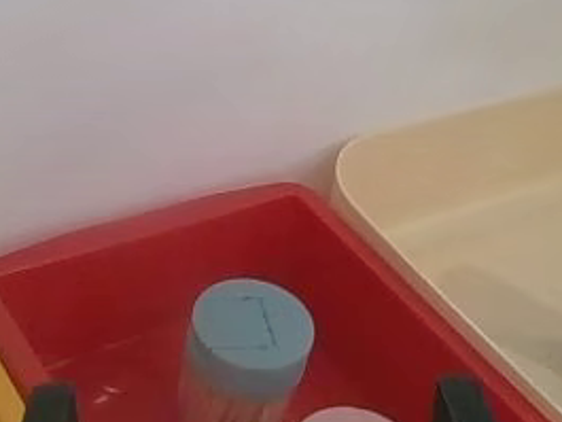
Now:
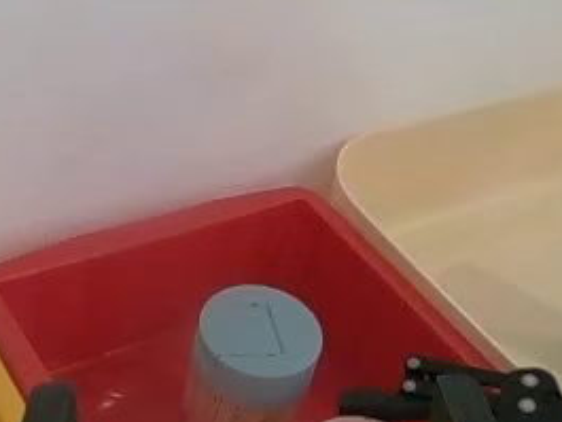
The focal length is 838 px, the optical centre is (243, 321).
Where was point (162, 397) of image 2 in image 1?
[161, 398]
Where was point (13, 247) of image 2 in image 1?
[13, 248]
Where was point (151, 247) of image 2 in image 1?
[150, 248]
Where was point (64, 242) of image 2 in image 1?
[64, 244]
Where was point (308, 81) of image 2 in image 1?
[307, 83]
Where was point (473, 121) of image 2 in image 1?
[472, 122]
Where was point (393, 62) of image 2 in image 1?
[391, 64]
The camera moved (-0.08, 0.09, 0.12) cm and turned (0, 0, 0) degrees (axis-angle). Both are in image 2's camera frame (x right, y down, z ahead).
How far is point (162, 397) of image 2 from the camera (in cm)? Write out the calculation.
Match in image 1: (161, 398)
Lens distortion: small
Without the rotation = (161, 398) rotated by (0, 0, 0) degrees = (161, 398)
Disparity in x = 161 - 162 = -1 px, too small to triangulate
Depth by eye ~ 41.2 cm
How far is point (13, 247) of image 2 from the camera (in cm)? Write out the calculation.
Match in image 1: (13, 248)
Lens distortion: small
Without the rotation = (13, 248) rotated by (0, 0, 0) degrees = (13, 248)
Disparity in y = 248 - 247 = 1 px, too small to triangulate
Depth by eye ~ 37.8 cm
